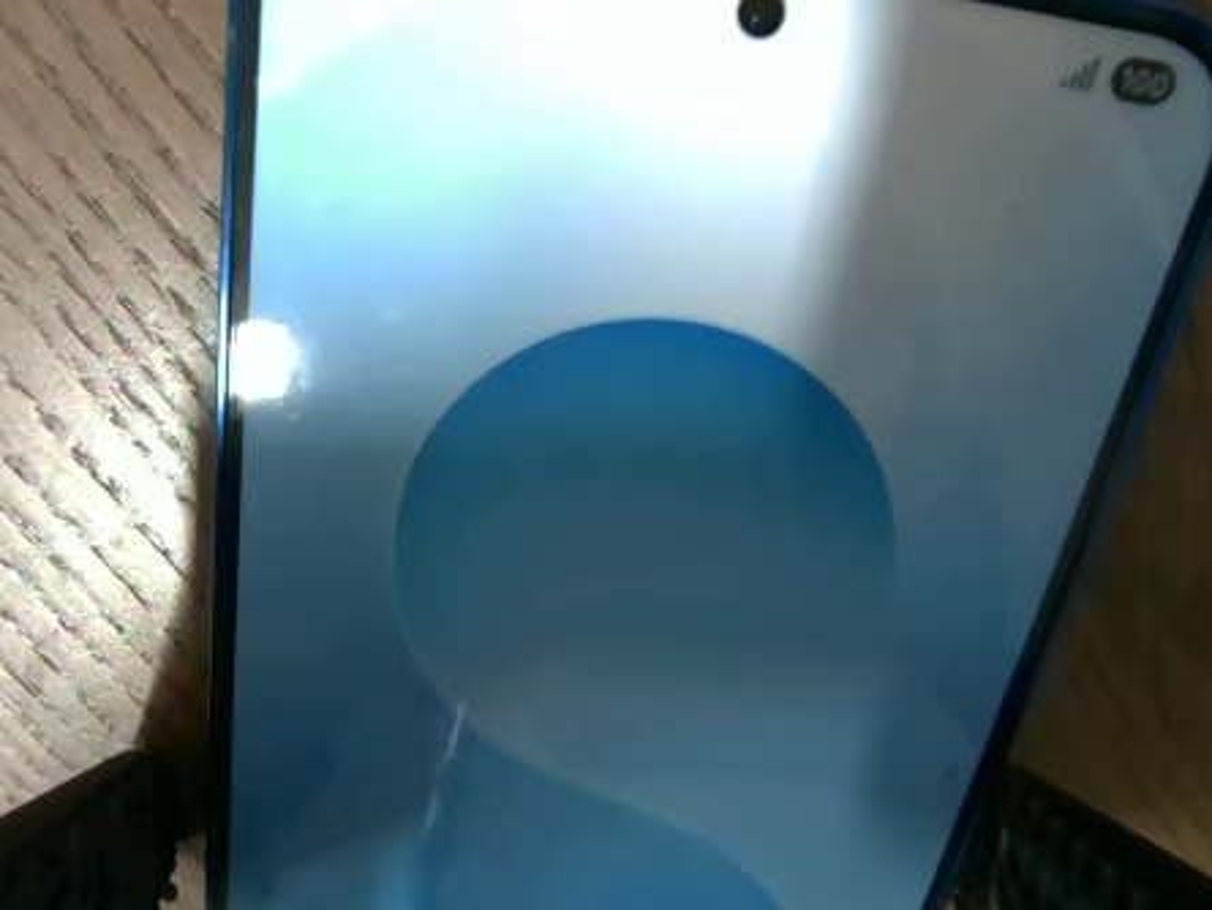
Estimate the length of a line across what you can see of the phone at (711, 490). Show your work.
Physical size ~ 8.5 cm
Endpoints: (221, 490), (1107, 490)
Size in pixels = 1107 - 221 = 886 px
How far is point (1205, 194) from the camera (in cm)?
7.5
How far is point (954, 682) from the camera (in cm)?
9.1
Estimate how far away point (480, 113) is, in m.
0.072
